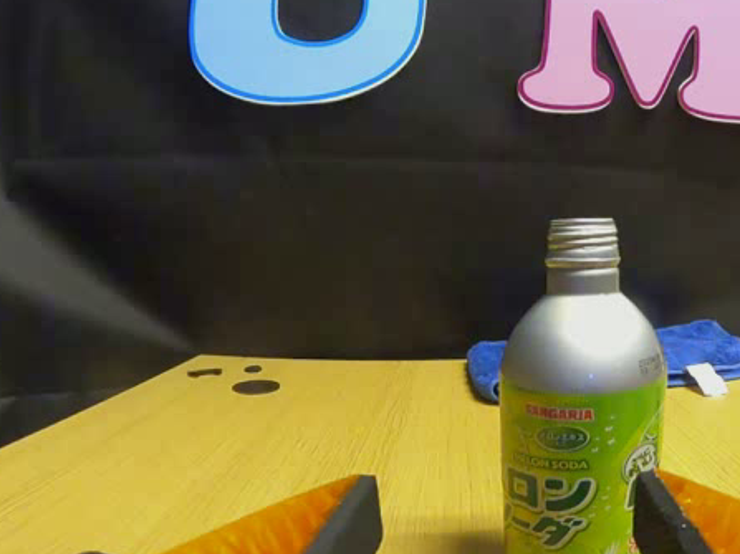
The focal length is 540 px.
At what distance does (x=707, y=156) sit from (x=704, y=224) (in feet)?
0.326

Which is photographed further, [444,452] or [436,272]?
[436,272]

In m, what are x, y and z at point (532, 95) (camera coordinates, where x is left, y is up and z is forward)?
(-0.162, 0.215, 0.499)

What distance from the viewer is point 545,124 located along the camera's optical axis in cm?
51.3

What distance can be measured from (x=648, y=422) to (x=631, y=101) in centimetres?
48.9

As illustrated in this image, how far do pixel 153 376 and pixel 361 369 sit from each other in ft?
0.886

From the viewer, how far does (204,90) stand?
0.525m

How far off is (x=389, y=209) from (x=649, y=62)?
0.348 m

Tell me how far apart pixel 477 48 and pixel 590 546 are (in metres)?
0.508

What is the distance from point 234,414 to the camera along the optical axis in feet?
1.512

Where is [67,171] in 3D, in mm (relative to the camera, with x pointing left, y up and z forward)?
(378, 130, 560)

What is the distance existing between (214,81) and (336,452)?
1.389 ft

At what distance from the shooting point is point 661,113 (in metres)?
0.507

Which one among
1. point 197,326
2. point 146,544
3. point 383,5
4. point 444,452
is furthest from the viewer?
point 197,326

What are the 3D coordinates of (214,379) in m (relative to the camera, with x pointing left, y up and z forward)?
(0.177, -0.129, 0.565)

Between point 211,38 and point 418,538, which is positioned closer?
point 418,538

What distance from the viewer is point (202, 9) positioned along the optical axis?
0.500 meters

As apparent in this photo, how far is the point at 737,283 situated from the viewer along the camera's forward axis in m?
0.583

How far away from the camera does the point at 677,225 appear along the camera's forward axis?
561 millimetres

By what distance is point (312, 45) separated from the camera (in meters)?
0.493

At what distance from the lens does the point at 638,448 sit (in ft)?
0.491

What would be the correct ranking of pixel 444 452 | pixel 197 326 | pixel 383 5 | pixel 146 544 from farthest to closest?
pixel 197 326, pixel 383 5, pixel 444 452, pixel 146 544
